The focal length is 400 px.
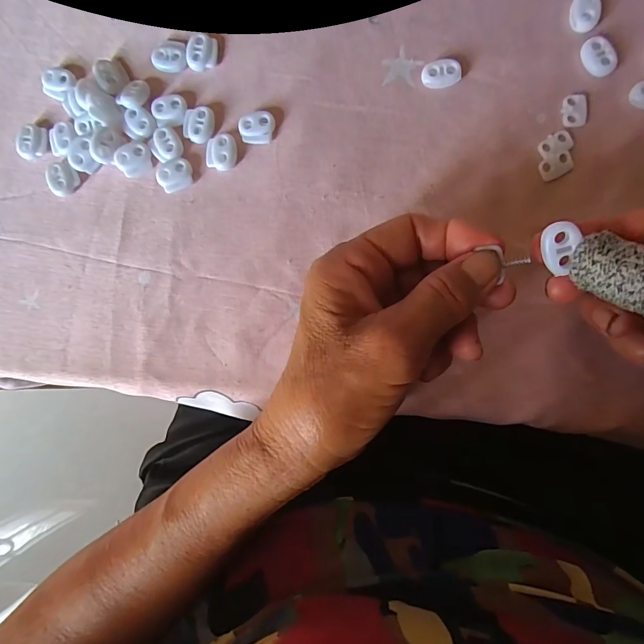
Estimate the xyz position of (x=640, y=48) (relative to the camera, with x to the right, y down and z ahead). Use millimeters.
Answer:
(180, -154, 225)

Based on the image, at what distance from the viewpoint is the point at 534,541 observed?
0.665ft

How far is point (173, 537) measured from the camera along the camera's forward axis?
17.7 centimetres

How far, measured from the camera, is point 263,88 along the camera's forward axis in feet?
0.813

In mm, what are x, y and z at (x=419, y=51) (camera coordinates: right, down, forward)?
(58, -162, 239)

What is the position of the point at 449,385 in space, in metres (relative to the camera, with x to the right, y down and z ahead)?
(0.071, 0.036, 0.224)

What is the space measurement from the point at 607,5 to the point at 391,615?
33.5 cm

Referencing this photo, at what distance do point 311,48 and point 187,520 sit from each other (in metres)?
0.270

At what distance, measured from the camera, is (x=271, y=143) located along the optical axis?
0.244m

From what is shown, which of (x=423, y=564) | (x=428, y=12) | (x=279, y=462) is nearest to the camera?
(x=279, y=462)

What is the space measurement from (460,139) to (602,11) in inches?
4.14

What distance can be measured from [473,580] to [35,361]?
0.275 metres

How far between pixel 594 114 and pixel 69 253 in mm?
324

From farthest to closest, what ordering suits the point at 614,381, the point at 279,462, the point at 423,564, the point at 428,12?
1. the point at 428,12
2. the point at 614,381
3. the point at 423,564
4. the point at 279,462

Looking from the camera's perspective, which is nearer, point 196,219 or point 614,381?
point 614,381

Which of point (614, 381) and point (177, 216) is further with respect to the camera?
point (177, 216)

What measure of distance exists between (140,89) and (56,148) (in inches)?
2.61

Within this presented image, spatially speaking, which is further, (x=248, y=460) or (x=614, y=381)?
(x=614, y=381)

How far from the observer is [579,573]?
0.623 ft

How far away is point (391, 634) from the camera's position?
143mm

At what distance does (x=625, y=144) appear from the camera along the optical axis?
8.78 inches

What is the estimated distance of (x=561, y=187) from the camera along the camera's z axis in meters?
0.224

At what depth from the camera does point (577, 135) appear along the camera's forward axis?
0.226 metres
